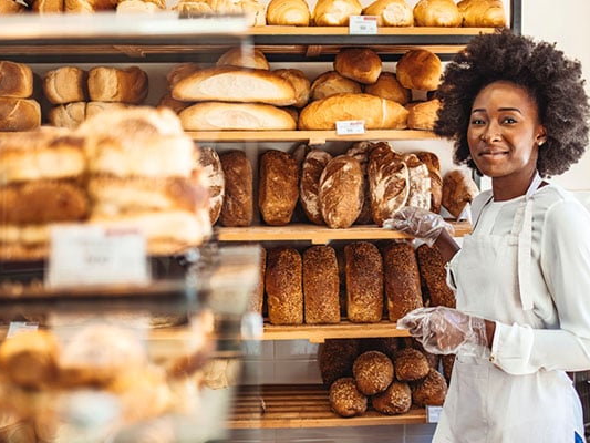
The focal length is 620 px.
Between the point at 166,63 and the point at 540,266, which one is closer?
the point at 166,63

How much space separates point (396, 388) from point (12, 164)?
1.97 m

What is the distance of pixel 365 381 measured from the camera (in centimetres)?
236

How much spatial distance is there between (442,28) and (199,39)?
1674 mm

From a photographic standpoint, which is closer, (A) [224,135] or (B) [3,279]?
(B) [3,279]

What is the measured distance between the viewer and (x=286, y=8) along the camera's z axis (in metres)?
2.20

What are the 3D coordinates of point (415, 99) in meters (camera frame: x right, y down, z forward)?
(0.52, -0.52, 2.62)

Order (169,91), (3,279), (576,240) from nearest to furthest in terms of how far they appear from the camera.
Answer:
(3,279) → (169,91) → (576,240)

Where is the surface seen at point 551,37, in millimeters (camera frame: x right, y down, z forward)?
(1162, -834, 2737)

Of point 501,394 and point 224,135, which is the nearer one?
point 224,135

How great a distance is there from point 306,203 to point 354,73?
0.53 m

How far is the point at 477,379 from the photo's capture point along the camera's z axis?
1638 millimetres

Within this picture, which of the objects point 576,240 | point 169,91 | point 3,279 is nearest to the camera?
point 3,279

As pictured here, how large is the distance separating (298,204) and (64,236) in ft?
6.44

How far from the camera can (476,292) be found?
5.41ft

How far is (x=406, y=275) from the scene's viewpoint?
2.43 m

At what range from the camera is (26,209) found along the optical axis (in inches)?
25.4

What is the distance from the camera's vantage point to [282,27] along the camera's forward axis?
2.18 meters

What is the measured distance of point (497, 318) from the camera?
1584 millimetres

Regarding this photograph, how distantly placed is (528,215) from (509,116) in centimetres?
26

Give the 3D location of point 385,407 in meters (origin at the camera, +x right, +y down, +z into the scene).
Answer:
(0.35, 0.71, 2.35)

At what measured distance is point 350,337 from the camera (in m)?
2.34

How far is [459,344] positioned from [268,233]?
2.77 ft
